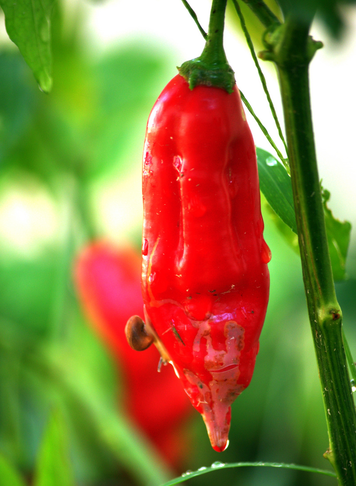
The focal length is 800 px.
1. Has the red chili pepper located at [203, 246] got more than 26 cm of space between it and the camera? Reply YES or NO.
NO
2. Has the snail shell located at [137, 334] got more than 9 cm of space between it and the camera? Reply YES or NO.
YES
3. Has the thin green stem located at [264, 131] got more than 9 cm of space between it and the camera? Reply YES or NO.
YES
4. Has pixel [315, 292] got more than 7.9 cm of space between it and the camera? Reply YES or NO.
YES
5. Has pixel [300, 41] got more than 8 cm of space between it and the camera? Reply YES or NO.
YES
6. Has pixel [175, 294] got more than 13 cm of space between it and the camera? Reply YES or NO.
YES
